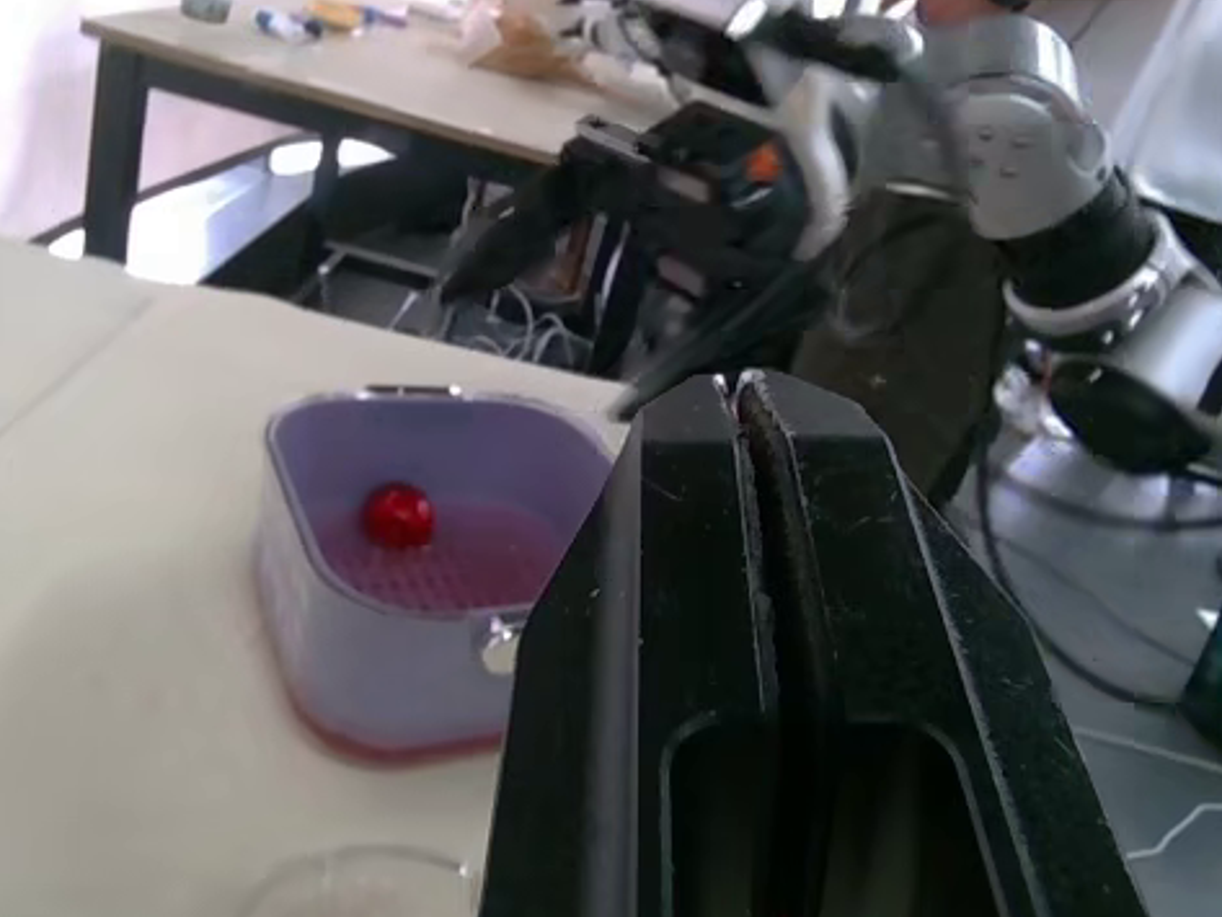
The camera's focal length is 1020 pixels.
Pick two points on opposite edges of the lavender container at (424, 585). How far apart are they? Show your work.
Real size ~ 15.1 cm
Edge pixels: (407, 758), (444, 391)
Apparent size = sqrt((444 - 407)**2 + (758 - 391)**2) = 369 px
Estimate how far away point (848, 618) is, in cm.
6.1
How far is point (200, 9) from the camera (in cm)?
129.6
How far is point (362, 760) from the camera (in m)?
0.346
